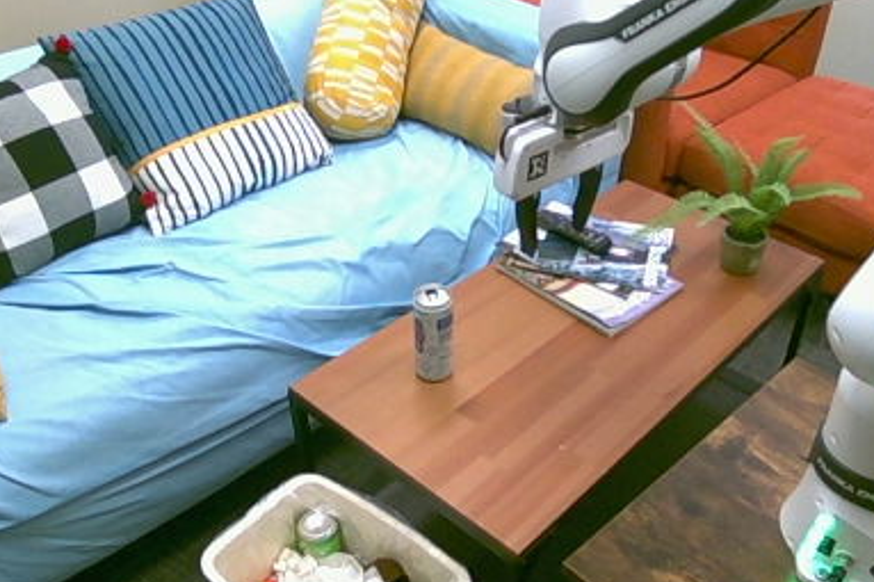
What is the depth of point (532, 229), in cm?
107.0
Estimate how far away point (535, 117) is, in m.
0.986
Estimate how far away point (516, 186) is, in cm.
99.9
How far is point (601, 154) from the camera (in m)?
1.078
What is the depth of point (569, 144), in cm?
103.3
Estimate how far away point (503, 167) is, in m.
0.997
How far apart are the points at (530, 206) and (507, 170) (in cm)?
7.1
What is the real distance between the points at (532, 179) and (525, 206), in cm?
5.0
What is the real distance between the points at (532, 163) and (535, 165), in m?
0.004
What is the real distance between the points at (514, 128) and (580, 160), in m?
0.117
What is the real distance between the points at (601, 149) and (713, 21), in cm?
33.3
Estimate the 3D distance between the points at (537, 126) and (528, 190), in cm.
7.1
